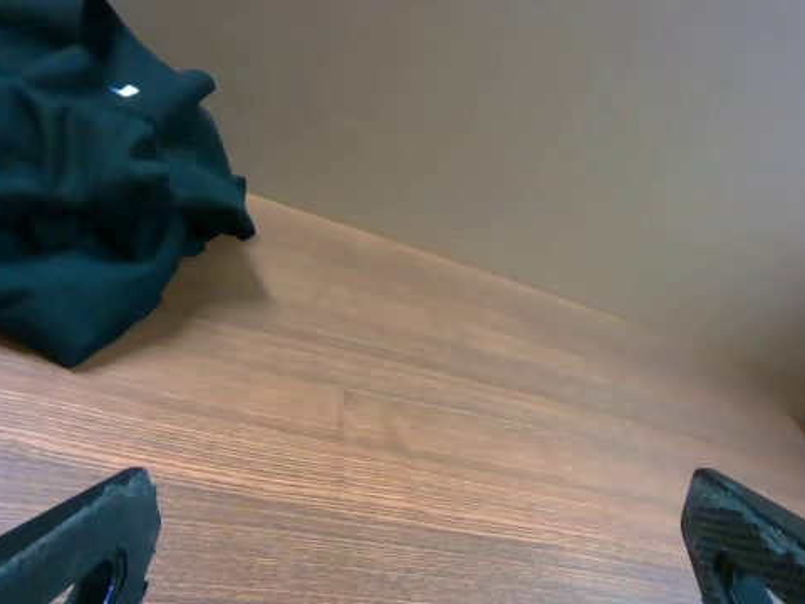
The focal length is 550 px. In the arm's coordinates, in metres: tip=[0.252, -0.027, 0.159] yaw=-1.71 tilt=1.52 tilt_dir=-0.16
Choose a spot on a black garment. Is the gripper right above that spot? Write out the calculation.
Black garment: pixel (24, 168)
Going straight down, the gripper lands: below the image
Gap right in the image ≈ -0.200 m
Gap up in the image ≈ 0.223 m
Image right, in the arm's axes = (cos(yaw), sin(yaw)) = (cos(-1.71), sin(-1.71)) = (-0.139, -0.990)
Image up, in the arm's axes = (-sin(yaw), cos(yaw)) = (0.990, -0.139)
Move = gap right × image right + gap up × image up = -0.200 × (-0.139, -0.990) + 0.223 × (0.990, -0.139) = (0.249, 0.167) m
New position = tip + move = (0.252, -0.027) + (0.249, 0.167) = (0.501, 0.140) m
Length of the move = √(0.249² + 0.167²) = 0.300 m
Lined up (within 0.02 m)? 0.300 ≥ 0.02, so no
